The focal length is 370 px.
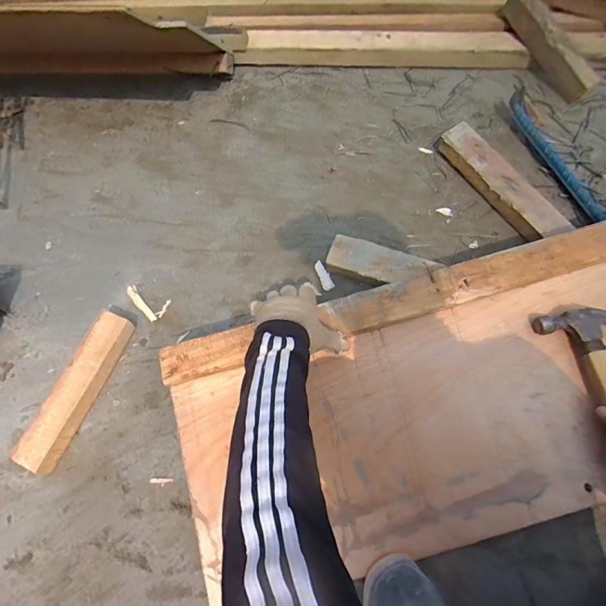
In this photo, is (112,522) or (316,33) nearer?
(112,522)

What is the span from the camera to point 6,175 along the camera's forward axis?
83.0 cm

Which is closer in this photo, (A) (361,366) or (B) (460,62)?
(A) (361,366)

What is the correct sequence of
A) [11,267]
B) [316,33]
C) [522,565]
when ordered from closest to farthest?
1. [522,565]
2. [11,267]
3. [316,33]

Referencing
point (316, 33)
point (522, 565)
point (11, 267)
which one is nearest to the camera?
point (522, 565)

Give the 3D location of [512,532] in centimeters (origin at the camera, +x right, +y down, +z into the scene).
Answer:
(29.7, 32.5, 52.5)

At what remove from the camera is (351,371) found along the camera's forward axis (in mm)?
586

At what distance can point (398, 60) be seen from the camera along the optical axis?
844 millimetres

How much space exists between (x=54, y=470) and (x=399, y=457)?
0.54 meters

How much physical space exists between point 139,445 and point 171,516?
0.12 m

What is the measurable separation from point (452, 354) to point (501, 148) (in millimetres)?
446

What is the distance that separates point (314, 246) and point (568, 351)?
1.483 ft

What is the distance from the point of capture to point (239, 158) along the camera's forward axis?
0.81m

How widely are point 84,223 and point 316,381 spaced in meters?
0.59

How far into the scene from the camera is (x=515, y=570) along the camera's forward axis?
20.32 inches

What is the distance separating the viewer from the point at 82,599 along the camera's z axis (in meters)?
0.53

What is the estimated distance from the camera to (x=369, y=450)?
21.88 inches

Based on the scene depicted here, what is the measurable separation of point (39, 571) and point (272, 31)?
3.681 ft

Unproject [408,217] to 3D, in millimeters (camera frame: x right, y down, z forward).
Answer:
(206, -167, 721)

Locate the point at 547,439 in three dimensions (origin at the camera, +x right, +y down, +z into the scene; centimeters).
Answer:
(35.6, 20.0, 54.0)

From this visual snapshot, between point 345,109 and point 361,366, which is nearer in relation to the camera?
point 361,366

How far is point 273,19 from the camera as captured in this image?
873mm

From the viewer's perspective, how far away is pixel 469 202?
706mm
